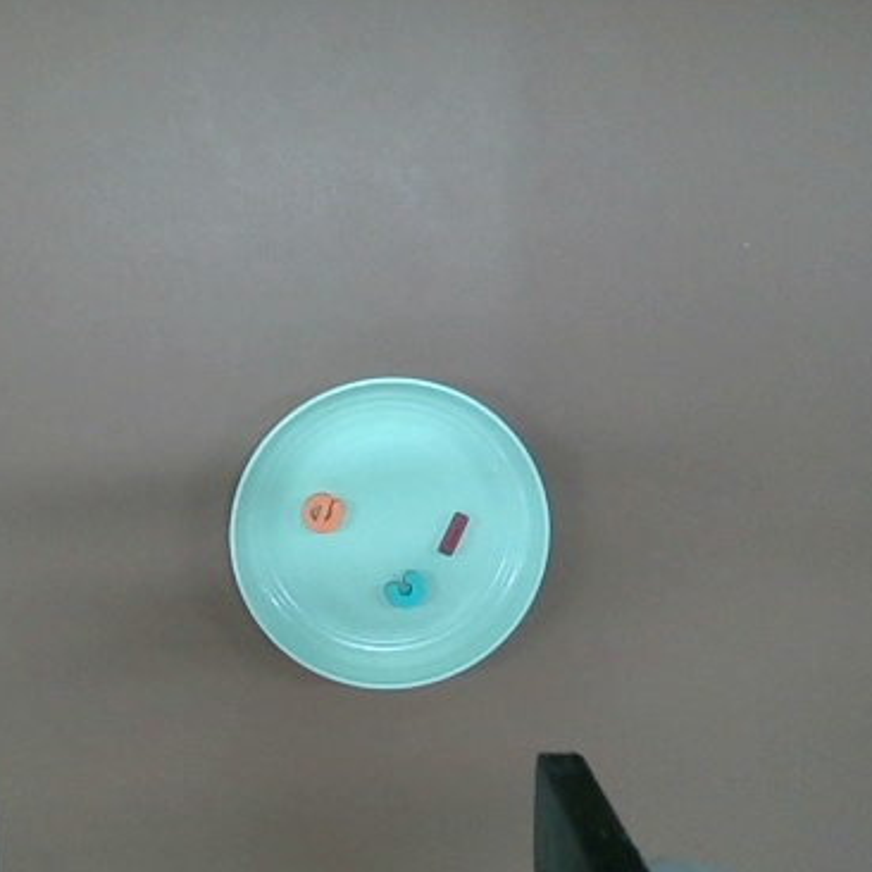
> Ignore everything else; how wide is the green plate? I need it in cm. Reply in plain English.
I'd put it at 19.8 cm.
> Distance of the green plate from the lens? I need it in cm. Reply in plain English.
I'd estimate 59.7 cm.
